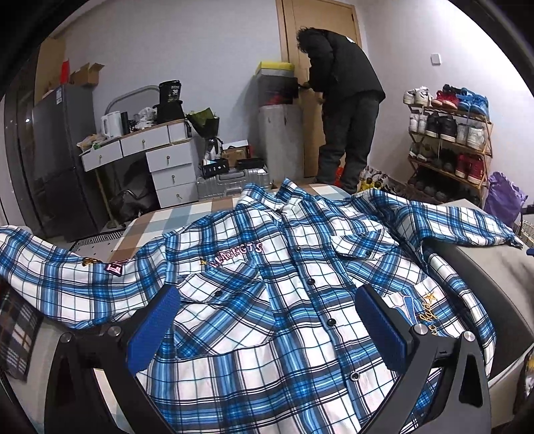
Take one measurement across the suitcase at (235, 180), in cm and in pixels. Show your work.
Real size ≈ 44.4 cm
Endpoints: (197, 187), (268, 175)
Apparent size = √((268 − 197)² + (187 − 175)²) = 72 px
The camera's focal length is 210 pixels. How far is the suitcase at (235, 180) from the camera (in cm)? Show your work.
Depth = focal length × real size ÷ apparent size = 210 × 44.4 ÷ 72 = 129.5 cm
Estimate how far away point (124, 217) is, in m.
1.378
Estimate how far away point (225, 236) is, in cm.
39.8
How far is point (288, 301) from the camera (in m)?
0.266
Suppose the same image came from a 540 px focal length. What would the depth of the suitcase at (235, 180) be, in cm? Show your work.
Depth = focal length × real size ÷ apparent size = 540 × 44.4 ÷ 72 = 333.0 cm
